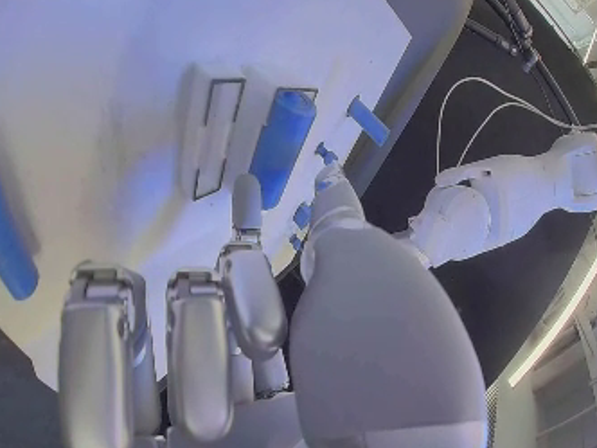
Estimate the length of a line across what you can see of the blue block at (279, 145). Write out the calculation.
Actual size: about 2.2 cm
Endpoints: (260, 138), (299, 153)
Size in the image = sqrt((299 - 260)^2 + (153 - 138)^2) = 42 px
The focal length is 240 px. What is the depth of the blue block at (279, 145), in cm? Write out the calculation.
Depth = focal length * actual size / size in the image = 240 * 2.2 / 42 = 12.6 cm
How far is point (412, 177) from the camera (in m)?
0.616
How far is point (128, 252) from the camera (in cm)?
11.9
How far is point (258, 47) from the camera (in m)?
0.103
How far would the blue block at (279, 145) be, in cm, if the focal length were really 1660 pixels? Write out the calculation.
Depth = focal length * actual size / size in the image = 1660 * 2.2 / 42 = 87.0 cm
